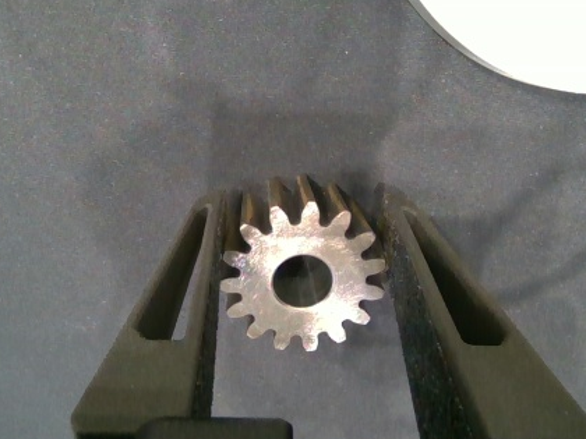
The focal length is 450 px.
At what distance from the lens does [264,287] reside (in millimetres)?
120

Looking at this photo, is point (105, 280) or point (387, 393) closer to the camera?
point (105, 280)

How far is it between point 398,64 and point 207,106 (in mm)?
51

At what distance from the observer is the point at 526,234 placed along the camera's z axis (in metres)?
0.14

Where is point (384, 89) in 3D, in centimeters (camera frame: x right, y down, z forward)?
(2.4, -3.4, 12.2)

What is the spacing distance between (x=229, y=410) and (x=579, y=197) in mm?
131

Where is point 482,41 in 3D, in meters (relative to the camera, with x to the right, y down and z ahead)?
(0.046, -0.044, 0.113)

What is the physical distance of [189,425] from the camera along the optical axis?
0.196ft

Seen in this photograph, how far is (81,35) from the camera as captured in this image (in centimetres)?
11.0

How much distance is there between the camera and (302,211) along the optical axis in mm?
117

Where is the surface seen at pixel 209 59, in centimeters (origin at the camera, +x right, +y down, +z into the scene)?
(-2.1, -4.1, 11.5)

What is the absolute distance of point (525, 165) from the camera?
0.438 feet

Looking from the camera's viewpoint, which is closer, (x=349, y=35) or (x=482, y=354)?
(x=482, y=354)

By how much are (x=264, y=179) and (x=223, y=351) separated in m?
0.06

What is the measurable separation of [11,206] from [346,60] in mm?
102

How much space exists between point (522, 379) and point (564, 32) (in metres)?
0.09

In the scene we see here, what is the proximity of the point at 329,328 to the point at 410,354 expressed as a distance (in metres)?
0.04

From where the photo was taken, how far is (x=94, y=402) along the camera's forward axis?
0.213 feet

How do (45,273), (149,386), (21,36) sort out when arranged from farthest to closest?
(45,273) > (21,36) > (149,386)

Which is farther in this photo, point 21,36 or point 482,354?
point 21,36

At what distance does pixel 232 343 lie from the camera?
147 millimetres

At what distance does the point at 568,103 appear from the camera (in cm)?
12.8

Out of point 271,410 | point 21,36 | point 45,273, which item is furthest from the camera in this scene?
point 271,410
